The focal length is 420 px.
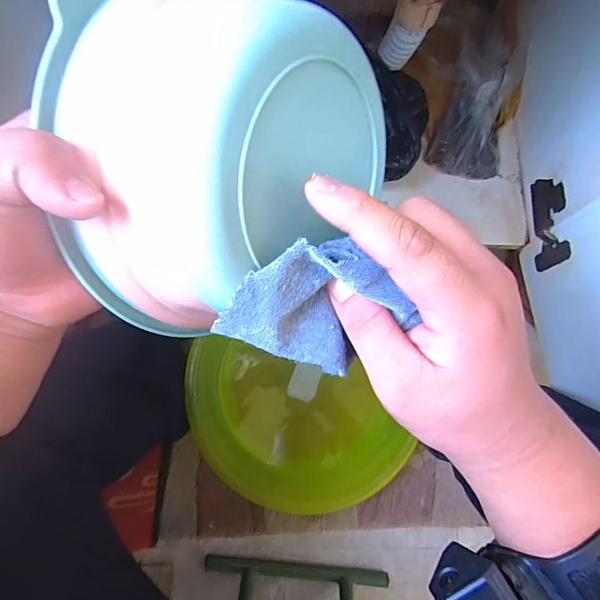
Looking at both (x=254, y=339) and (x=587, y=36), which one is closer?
(x=254, y=339)

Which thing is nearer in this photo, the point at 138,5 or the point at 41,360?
the point at 138,5

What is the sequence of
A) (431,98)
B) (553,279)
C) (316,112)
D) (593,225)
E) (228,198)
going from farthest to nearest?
1. (431,98)
2. (553,279)
3. (593,225)
4. (316,112)
5. (228,198)

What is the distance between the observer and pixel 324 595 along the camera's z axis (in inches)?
26.92

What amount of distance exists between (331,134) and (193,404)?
0.515 meters

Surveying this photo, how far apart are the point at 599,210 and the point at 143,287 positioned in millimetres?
437

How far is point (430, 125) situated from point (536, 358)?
0.331m

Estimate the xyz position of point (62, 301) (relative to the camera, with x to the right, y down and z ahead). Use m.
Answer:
(-0.111, 0.001, 0.194)

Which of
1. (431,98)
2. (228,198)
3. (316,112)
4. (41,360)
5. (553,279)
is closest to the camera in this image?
(228,198)

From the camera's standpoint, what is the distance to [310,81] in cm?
17.5

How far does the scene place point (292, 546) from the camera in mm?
691

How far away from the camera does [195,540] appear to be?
0.687 m

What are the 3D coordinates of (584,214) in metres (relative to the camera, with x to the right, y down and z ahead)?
(0.295, -0.089, 0.431)

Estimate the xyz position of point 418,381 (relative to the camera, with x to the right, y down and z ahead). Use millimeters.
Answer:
(51, 35, 178)

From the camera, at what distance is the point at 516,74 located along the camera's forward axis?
55.0cm

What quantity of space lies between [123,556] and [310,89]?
0.398 meters

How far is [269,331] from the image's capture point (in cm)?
18.8

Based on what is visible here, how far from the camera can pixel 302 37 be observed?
6.46 inches

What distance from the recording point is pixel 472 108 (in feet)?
1.746

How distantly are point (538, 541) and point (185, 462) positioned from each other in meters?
0.621

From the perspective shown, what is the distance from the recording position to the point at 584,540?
0.623 ft

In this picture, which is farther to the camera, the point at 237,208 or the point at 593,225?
the point at 593,225

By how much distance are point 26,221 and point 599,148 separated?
0.498m
